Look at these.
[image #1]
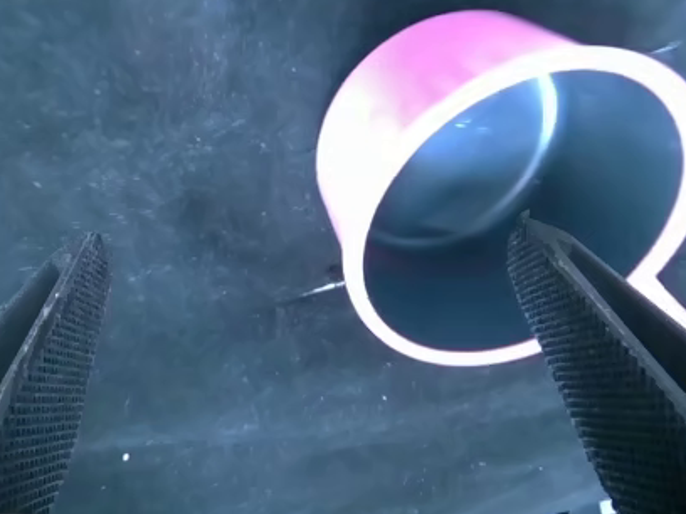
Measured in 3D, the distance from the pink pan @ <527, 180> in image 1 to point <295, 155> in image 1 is 3 inches.
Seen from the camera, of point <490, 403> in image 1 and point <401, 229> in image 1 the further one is point <490, 403> in image 1.
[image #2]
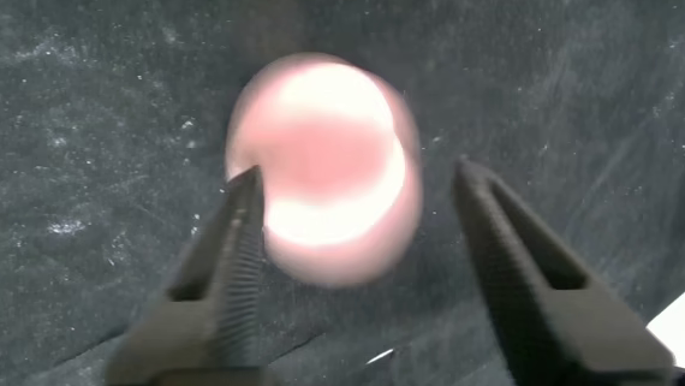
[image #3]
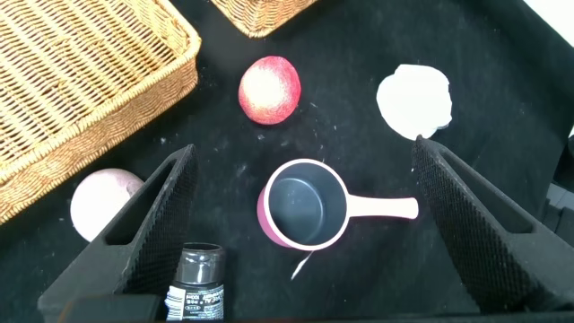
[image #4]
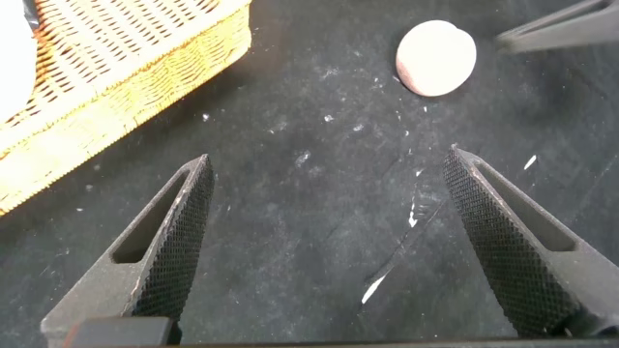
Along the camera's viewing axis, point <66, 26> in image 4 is 10 inches out.
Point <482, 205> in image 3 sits 3 inches from the camera.
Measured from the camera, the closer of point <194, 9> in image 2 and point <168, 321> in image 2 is point <168, 321> in image 2.
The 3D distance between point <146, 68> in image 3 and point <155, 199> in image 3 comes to 11 inches.
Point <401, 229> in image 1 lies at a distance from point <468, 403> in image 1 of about 4 inches.
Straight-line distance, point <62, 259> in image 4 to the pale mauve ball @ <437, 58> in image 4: 13 inches.
